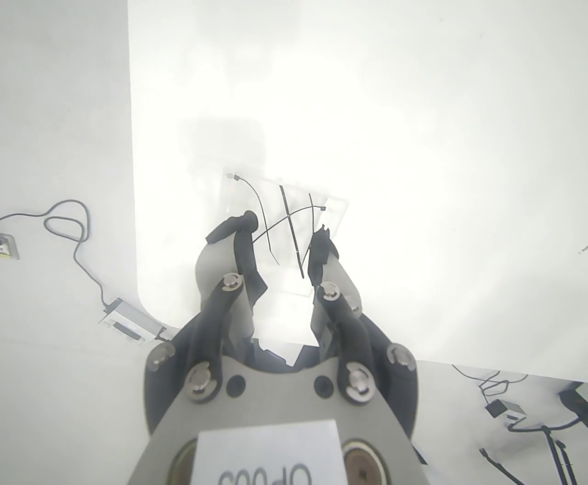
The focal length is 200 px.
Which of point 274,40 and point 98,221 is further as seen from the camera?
point 98,221

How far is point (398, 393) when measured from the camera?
63 millimetres

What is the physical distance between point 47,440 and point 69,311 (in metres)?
1.33

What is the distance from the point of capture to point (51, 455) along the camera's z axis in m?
1.57

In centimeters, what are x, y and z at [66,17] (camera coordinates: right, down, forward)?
(-67.0, -69.4, 63.3)

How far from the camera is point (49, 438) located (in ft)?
4.88

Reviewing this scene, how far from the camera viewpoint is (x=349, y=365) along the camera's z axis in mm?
62

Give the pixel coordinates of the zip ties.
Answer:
[290, 223]

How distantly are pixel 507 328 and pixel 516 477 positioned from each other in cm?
391.1

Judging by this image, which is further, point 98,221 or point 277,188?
point 98,221

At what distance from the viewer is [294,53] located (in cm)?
15.0

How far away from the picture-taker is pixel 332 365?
66 mm

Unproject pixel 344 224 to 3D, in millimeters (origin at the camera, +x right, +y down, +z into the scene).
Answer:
(63, -17, 208)

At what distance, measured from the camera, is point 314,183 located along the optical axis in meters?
0.19

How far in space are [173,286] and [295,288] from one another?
13.7 cm

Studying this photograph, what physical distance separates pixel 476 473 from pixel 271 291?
12.373 ft

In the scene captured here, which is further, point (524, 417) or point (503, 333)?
point (524, 417)

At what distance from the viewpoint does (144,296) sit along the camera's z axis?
0.753 ft
